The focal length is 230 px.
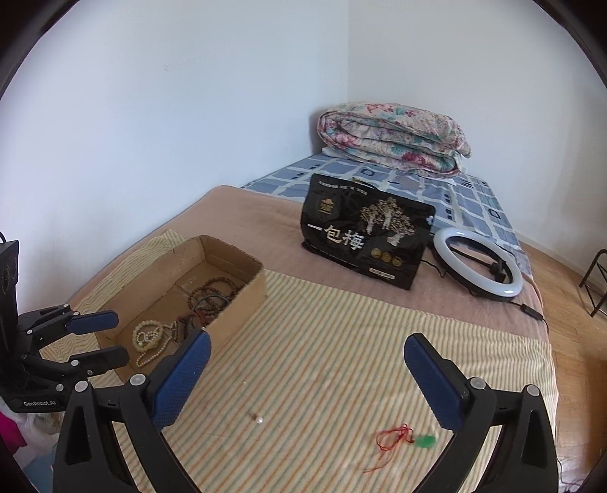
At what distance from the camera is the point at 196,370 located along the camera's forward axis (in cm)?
8.7

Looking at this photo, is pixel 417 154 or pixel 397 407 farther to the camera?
pixel 417 154

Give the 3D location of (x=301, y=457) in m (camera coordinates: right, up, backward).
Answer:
(-0.003, -0.209, -0.188)

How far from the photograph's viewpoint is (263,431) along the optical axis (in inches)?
8.27

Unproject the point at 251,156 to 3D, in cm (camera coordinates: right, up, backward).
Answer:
(-19.6, 39.8, -79.5)

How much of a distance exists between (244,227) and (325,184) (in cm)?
22.9

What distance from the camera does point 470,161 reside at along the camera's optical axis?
1.114 meters

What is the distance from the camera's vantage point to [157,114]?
412 mm

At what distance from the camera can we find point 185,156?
55.2cm

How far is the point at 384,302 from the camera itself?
355 mm

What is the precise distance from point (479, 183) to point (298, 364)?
139.7 centimetres

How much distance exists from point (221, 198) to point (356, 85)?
4.168 feet

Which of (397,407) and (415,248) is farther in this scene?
(415,248)

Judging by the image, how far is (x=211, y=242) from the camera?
39.4 cm

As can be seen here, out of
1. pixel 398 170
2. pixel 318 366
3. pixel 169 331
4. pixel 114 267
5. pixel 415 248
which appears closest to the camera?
pixel 318 366

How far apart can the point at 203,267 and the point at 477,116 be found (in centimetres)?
162.7

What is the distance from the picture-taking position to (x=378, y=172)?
37.02 inches
